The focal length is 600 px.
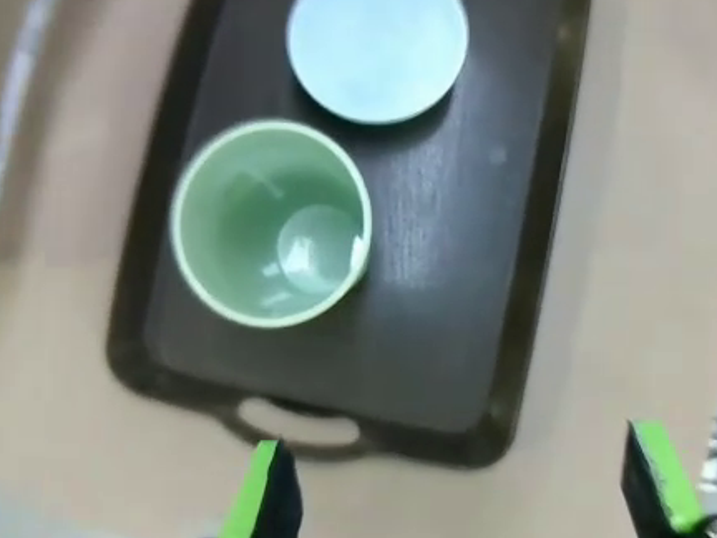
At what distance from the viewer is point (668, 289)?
400mm

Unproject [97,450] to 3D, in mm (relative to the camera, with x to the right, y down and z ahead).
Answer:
(-206, 141, 428)

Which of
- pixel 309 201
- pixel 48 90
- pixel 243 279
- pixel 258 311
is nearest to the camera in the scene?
pixel 258 311

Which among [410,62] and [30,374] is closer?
[410,62]

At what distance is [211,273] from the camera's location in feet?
0.94

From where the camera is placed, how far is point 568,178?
40.9 cm

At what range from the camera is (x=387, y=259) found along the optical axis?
16.26 inches

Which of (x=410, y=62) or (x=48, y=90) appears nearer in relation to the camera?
(x=410, y=62)

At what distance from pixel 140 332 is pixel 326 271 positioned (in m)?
0.14

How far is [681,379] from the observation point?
1.299ft

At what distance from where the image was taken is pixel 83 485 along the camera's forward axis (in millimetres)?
428

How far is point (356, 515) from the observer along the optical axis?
1.345 ft

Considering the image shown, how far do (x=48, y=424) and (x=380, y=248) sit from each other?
0.30 metres

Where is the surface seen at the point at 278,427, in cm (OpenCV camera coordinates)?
(-5.7, 11.0, 40.8)

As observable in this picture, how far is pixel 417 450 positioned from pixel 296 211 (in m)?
0.18

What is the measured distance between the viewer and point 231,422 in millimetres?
407

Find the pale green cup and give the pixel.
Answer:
(271, 224)

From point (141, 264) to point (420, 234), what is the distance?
200 mm
